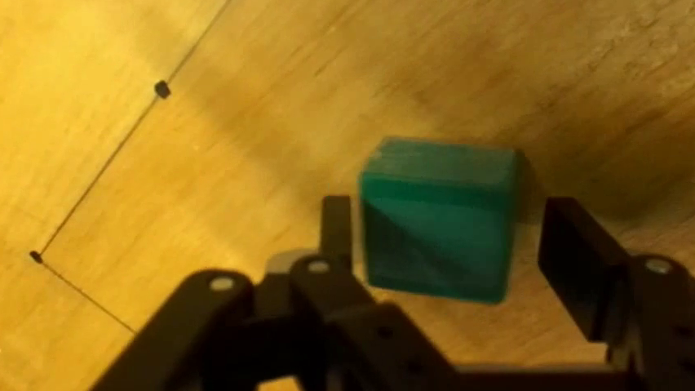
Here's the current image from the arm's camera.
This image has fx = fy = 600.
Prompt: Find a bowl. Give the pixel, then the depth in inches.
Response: There isn't a bowl in this view.

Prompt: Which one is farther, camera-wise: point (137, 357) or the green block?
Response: the green block

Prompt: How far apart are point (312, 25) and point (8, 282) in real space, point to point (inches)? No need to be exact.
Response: approx. 7 inches

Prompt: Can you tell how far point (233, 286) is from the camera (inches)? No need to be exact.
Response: approx. 4 inches

